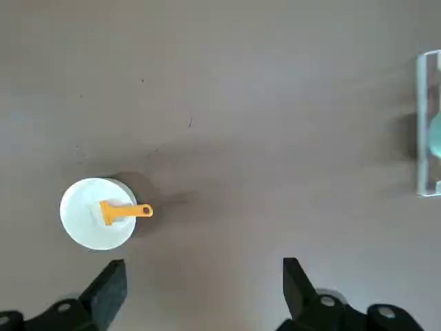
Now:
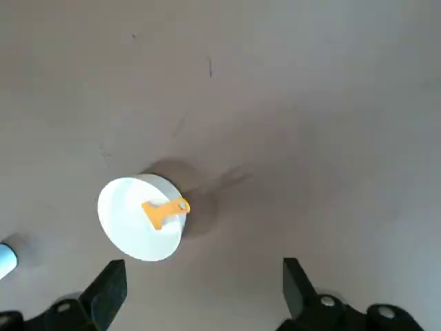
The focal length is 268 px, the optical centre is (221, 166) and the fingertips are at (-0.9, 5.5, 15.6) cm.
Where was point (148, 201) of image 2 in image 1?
[107, 201]
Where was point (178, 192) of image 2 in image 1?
[135, 200]
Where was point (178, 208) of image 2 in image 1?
[140, 211]
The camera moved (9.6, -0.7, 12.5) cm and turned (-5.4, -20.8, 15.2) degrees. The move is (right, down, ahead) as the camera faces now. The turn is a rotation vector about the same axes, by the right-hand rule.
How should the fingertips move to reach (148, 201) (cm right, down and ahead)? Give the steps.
Same point in image 1: (107, 201)
Lens distortion: small
Corrected for the turn = (107, 201) rotated by (5.4, 20.8, -15.2) degrees = (219, 188)
Parallax in x = 219 − 148 = 71 px
Pixels from centre = 219 − 221 = -2 px
Depth = (focal length × move right − pixels from centre × move ahead) ÷ parallax = (268 × 9.6 − (-2) × 12.5) ÷ 71 = (2572.8 − (-25)) ÷ 71 = 2597.8 ÷ 71 = 36.6 cm
Right of the camera = (x − centre x) × depth ÷ focal length = (148 − 221) × 36.6 ÷ 268 = -10.0 cm
Down from the camera = (y − centre y) × depth ÷ focal length = (201 − 166) × 36.6 ÷ 268 = 4.8 cm
From the fingertips = (right, down, depth) − fingertips = (-10.0, 4.8, 36.6) − (-0.9, 5.5, 15.6) = (-9.1, -0.7, 21.0) cm
Is that point where the fingertips would close? no
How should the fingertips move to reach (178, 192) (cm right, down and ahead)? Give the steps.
Same point in image 1: (135, 200)
Lens distortion: small
Corrected for the turn = (135, 200) rotated by (5.4, 20.8, -15.2) degrees = (242, 181)
Parallax in x = 242 − 178 = 64 px
Pixels from centre = 242 − 221 = 21 px
Depth = (focal length × move right − pixels from centre × move ahead) ÷ parallax = (268 × 9.6 − 21 × 12.5) ÷ 64 = (2572.8 − 262.5) ÷ 64 = 2310.3 ÷ 64 = 36.1 cm
Right of the camera = (x − centre x) × depth ÷ focal length = (178 − 221) × 36.1 ÷ 268 = -5.8 cm
Down from the camera = (y − centre y) × depth ÷ focal length = (192 − 166) × 36.1 ÷ 268 = 3.5 cm
From the fingertips = (right, down, depth) − fingertips = (-5.8, 3.5, 36.1) − (-0.9, 5.5, 15.6) = (-4.9, -2.0, 20.5) cm
Is that point where the fingertips would close? no
